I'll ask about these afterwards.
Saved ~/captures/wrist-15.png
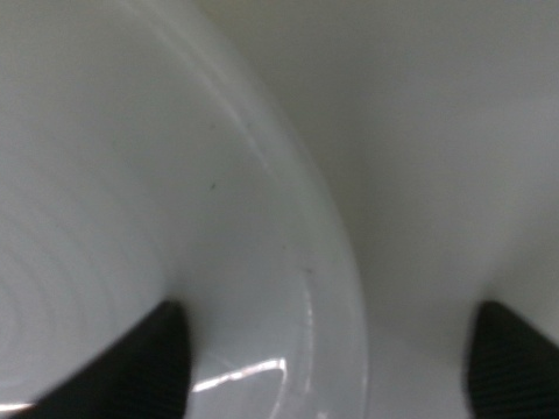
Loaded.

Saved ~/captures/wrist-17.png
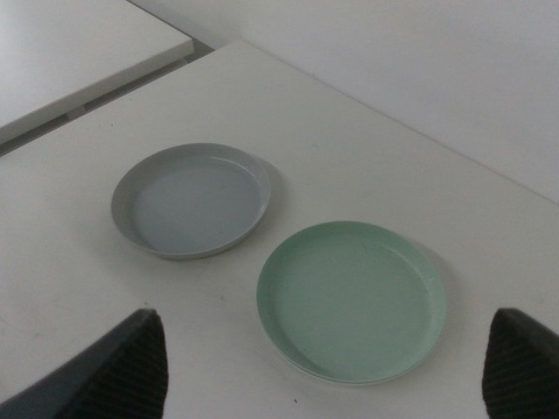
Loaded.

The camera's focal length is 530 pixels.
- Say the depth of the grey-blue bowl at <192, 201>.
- Looks like 63.7 cm.
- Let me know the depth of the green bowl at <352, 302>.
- Looks like 53.4 cm.
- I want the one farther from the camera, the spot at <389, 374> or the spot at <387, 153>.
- Farther: the spot at <387, 153>
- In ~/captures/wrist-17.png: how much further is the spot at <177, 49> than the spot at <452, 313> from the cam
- 36.5 cm, approximately.
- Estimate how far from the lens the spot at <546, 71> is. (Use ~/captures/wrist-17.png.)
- The depth is 53.0 cm.
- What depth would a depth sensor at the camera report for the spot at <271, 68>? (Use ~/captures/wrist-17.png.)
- Somewhere near 82.7 cm.
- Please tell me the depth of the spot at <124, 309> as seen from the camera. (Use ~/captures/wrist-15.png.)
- Roughly 12.1 cm from the viewpoint.
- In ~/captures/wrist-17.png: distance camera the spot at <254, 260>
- About 57.7 cm from the camera.
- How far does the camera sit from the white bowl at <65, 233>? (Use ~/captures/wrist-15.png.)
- I'd estimate 11.3 cm.
